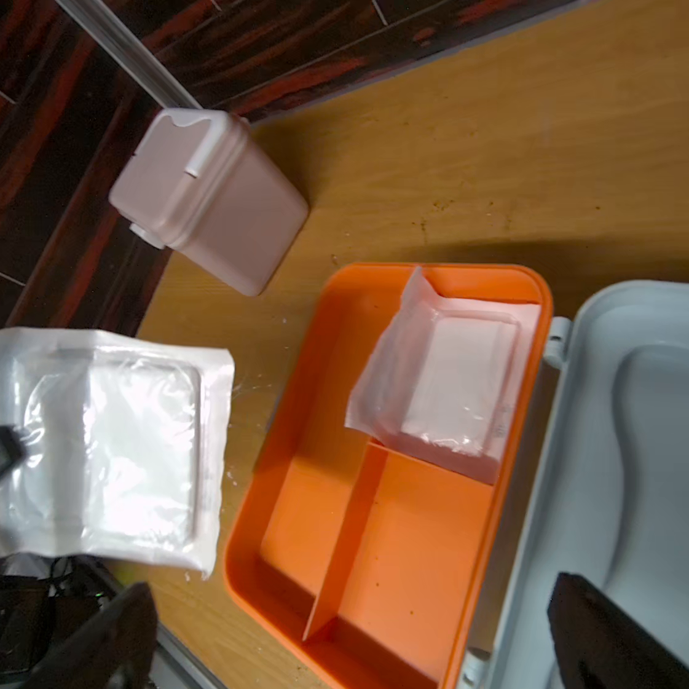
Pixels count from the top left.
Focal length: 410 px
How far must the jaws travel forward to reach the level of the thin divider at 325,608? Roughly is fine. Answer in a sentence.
For the fingertips to be even with the thin divider at 325,608, the arm must advance 8 centimeters.

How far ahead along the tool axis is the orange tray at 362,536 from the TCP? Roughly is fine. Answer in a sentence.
Looking down the gripper's axis, the fingertips are behind the orange tray at 362,536 by 11 centimeters.

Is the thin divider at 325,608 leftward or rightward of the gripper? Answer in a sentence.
For alignment with the thin divider at 325,608, the direction of travel is left.

